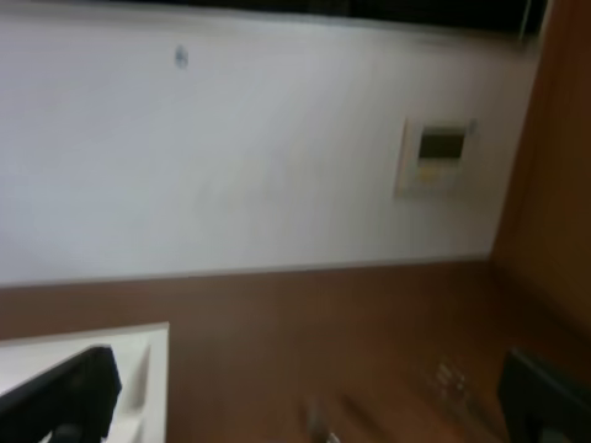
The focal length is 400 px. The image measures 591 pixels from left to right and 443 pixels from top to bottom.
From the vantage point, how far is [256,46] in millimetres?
540

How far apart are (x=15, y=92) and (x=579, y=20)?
0.786 m

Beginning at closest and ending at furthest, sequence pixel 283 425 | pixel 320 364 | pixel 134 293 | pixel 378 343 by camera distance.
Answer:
pixel 283 425 → pixel 320 364 → pixel 378 343 → pixel 134 293

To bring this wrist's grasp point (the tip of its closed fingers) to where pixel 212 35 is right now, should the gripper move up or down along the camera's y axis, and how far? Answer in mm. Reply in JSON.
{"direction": "up", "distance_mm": 280}

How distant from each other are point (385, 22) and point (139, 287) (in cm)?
53.7

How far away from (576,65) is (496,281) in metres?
0.360

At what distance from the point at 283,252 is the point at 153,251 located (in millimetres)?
208

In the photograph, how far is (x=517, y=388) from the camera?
8.5 centimetres

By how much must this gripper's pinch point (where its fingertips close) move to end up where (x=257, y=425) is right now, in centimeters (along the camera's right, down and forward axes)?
(-3.9, 17.1, 30.7)

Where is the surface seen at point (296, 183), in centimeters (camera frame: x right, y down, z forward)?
(0.2, -5.9, 63.0)

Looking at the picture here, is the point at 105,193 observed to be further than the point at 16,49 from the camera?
Yes

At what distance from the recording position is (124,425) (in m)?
0.343

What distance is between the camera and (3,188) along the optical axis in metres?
0.548

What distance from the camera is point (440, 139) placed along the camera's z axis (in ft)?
2.108

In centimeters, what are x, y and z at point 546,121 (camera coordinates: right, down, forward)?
(40.7, -16.3, 63.6)

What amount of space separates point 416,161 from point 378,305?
0.792 ft

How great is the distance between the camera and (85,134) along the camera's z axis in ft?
1.775

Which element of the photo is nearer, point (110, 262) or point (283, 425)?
point (283, 425)

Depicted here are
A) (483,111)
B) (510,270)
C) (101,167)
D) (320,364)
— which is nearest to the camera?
(320,364)

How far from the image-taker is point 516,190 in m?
0.701

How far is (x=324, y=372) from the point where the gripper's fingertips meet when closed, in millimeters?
408

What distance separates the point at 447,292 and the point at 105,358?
63.9cm

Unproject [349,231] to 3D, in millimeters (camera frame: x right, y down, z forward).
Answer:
(92, 18, 685)

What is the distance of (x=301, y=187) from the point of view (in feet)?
2.082

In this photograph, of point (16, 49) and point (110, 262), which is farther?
point (110, 262)

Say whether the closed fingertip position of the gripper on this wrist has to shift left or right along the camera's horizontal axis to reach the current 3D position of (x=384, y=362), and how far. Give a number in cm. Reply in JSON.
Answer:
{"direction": "right", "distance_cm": 11.0}

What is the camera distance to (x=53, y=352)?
1.366ft
